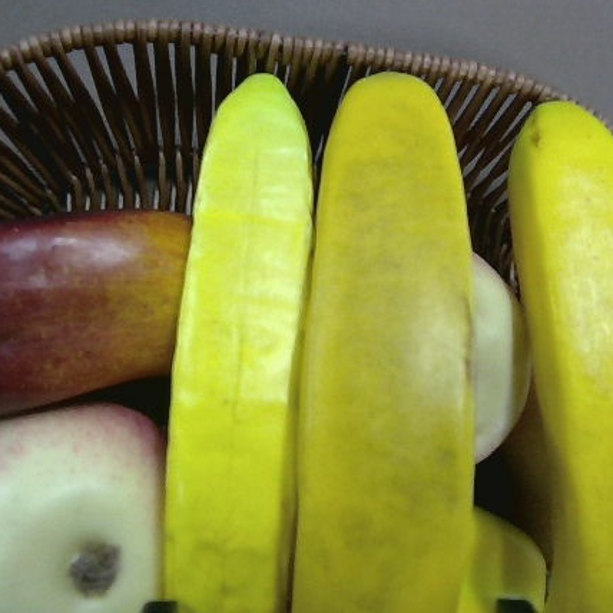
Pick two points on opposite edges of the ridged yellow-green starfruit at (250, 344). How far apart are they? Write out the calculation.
Real size ≈ 2.9 cm
Edges: (177, 340), (295, 348)
Size in pixels = √((295 − 177)² + (348 − 340)²) = 118 px
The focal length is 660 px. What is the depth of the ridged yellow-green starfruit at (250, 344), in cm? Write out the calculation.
Distance from the camera = focal length × real size ÷ size in pixels = 660 × 2.9 ÷ 118 = 16.2 cm
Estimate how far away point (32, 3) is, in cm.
23.7
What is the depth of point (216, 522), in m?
0.148
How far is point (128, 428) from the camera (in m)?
0.191
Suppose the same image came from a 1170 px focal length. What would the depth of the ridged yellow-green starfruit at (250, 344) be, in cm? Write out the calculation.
Distance from the camera = focal length × real size ÷ size in pixels = 1170 × 2.9 ÷ 118 = 28.8 cm
